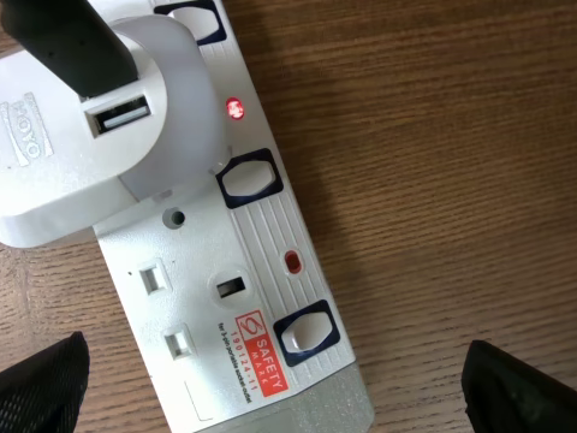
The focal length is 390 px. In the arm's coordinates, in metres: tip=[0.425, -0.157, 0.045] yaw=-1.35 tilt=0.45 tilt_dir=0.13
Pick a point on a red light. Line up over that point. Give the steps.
Red light: pixel (236, 110)
Going straight down, the gripper lands at: (272, 326)
Gap right in the picture ≈ -0.012 m
Gap up in the picture ≈ 0.068 m
Picture right, in the arm's axes = (cos(yaw), sin(yaw)) = (cos(-1.35), sin(-1.35)) = (0.219, -0.976)
Picture up, in the arm's axes = (-sin(yaw), cos(yaw)) = (0.976, 0.219)
Move = gap right × picture right + gap up × picture up = -0.012 × (0.219, -0.976) + 0.068 × (0.976, 0.219) = (0.064, 0.027) m
Target = tip + move = (0.425, -0.157) + (0.064, 0.027) = (0.489, -0.130) m
Distance to move = √(0.064² + 0.027²) = 0.069 m
Lined up already (within 0.02 m)? 0.069 ≥ 0.02, so no
